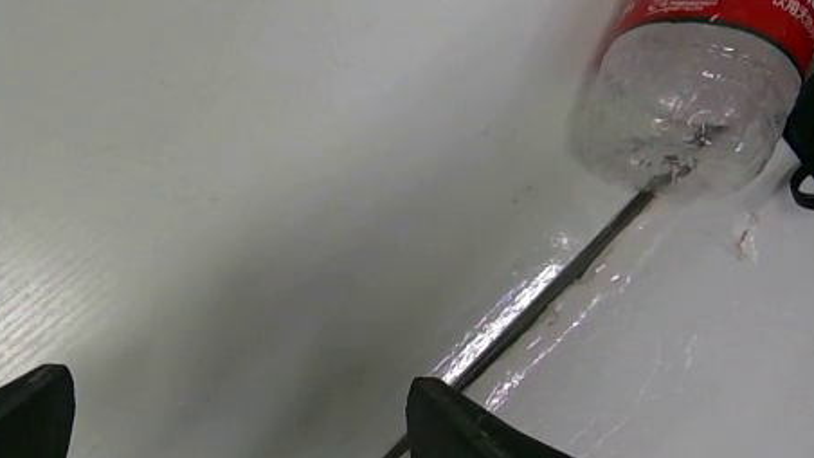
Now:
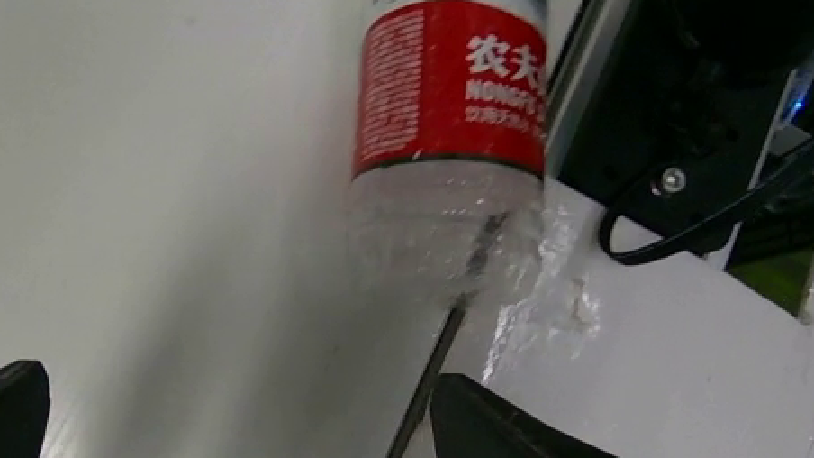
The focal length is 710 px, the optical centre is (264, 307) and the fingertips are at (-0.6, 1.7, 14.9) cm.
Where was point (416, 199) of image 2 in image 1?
[693, 58]
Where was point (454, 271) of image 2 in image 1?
[695, 134]
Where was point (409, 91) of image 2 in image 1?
out of view
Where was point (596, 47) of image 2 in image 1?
out of view
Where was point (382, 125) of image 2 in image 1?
out of view
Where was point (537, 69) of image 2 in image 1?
out of view
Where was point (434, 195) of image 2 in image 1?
[712, 60]
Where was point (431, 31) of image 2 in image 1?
out of view
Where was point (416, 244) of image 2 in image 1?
[670, 102]
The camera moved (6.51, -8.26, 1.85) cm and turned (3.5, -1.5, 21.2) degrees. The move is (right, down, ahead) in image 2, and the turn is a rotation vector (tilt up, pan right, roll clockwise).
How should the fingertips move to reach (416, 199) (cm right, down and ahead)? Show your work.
In image 1: (693, 58)
Lens distortion: small
Without the rotation = (693, 58) rotated by (-3.5, 1.5, -21.2) degrees = (596, -37)
Shift in y = -37 - 199 = -236 px
Pixels from centre = -37 - 307 = -344 px
Depth = (focal length * move down - pixels from centre * move ahead) / shift = (710 * (-8.26) - (-344) * 1.85) / (-236) = (-5864.6 - (-636.4)) / (-236) = -5228.2 / (-236) = 22.2 cm
Right of the camera = (x - centre x) * depth / focal length = (416 - 264) * 22.2 / 710 = 4.8 cm
Down from the camera = (y - centre y) * depth / focal length = (199 - 307) * 22.2 / 710 = -3.4 cm
Offset = (right, down, depth) - fingertips = (4.8, -3.4, 22.2) - (-0.6, 1.7, 14.9) = (5.4, -5.1, 7.3) cm
Is that point where the fingertips would close? no
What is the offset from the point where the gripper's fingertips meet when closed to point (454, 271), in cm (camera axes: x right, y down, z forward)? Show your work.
In image 1: (695, 134)
Lens distortion: small
Without the rotation = (695, 134) rotated by (-3.5, 1.5, -21.2) degrees = (628, 30)
Shift in y = 30 - 271 = -241 px
Pixels from centre = 30 - 307 = -277 px
Depth = (focal length * move down - pixels from centre * move ahead) / shift = (710 * (-8.26) - (-277) * 1.85) / (-241) = (-5864.6 - (-512.45)) / (-241) = -5352.15 / (-241) = 22.2 cm
Right of the camera = (x - centre x) * depth / focal length = (454 - 264) * 22.2 / 710 = 5.9 cm
Down from the camera = (y - centre y) * depth / focal length = (271 - 307) * 22.2 / 710 = -1.1 cm
Offset = (right, down, depth) - fingertips = (5.9, -1.1, 22.2) - (-0.6, 1.7, 14.9) = (6.5, -2.8, 7.3) cm
Is that point where the fingertips would close? no
